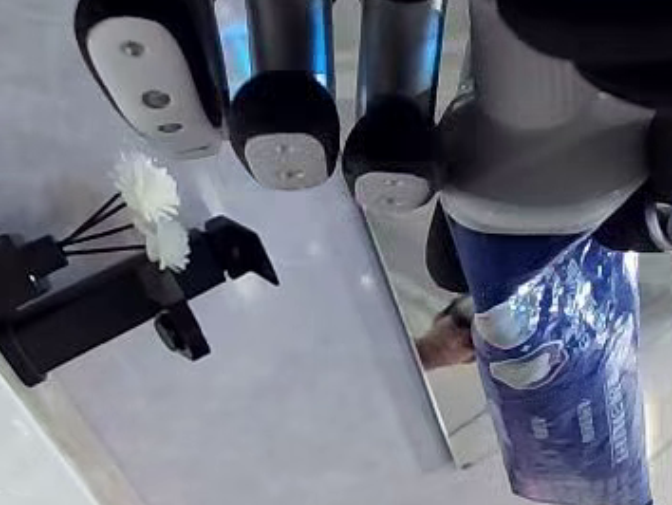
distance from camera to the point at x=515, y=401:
5.4 inches.
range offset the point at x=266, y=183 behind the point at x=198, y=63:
1.2 inches.
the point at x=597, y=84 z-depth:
2.5 inches.
